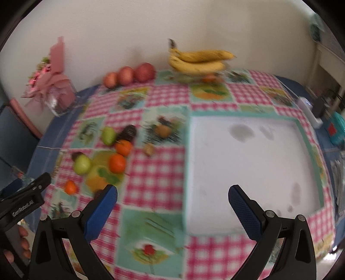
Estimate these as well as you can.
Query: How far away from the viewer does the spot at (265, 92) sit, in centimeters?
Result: 31.9
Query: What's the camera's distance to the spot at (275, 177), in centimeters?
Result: 19.1
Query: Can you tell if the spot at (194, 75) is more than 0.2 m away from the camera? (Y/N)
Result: Y.
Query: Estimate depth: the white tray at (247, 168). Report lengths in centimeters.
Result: 21.3
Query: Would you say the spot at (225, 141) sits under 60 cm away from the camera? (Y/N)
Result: Y.
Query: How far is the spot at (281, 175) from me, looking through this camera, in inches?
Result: 7.4
